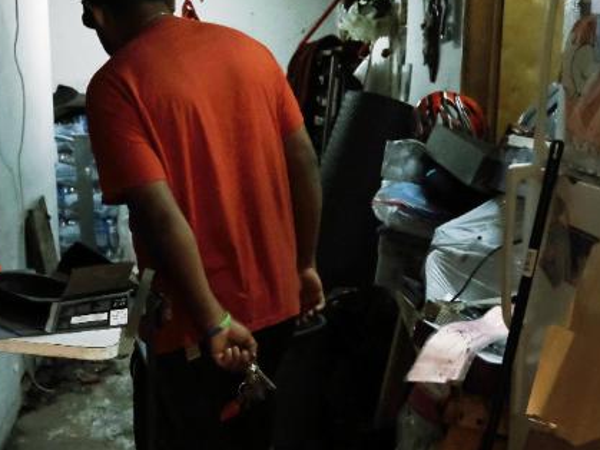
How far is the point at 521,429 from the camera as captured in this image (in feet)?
6.95

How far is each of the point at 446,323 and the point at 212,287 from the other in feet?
2.22

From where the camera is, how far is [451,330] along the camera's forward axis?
2.24 meters

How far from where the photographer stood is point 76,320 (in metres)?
1.68

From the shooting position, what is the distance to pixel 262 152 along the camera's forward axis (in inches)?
81.1

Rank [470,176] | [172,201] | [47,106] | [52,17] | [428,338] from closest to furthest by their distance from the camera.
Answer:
1. [172,201]
2. [428,338]
3. [470,176]
4. [47,106]
5. [52,17]

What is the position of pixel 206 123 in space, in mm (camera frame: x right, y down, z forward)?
(-201, -215, 1962)

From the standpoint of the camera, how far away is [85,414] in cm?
355

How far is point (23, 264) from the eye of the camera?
3.82 m

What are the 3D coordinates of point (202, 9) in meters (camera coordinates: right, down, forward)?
(-0.66, -1.44, 6.21)

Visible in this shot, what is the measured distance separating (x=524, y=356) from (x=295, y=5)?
452 cm

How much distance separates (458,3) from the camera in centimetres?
351

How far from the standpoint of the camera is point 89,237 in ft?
17.7

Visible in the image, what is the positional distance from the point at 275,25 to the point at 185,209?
4489 millimetres

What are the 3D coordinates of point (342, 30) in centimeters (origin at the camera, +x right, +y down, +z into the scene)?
(24, -114, 553)

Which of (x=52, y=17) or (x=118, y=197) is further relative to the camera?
(x=52, y=17)

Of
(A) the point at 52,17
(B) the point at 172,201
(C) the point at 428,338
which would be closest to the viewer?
(B) the point at 172,201

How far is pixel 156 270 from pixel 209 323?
160 millimetres

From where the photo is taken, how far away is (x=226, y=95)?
2.00 metres

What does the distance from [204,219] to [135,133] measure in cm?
26

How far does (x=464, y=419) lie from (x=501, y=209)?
0.85 meters

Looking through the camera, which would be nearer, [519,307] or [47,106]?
[519,307]

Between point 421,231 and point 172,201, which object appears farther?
point 421,231
